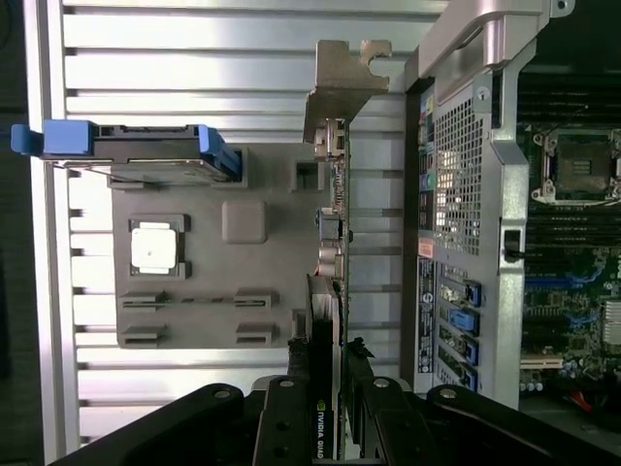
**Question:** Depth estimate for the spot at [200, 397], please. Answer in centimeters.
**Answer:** 9.6 centimeters.

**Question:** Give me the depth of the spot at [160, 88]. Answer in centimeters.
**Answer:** 38.3 centimeters.

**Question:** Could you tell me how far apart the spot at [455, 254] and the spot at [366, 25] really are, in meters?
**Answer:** 0.250 meters.

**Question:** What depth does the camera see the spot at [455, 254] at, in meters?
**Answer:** 0.295 meters.

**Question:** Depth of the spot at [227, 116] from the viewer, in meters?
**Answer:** 0.386 meters.

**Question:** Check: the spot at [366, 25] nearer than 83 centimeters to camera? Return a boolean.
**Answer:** True

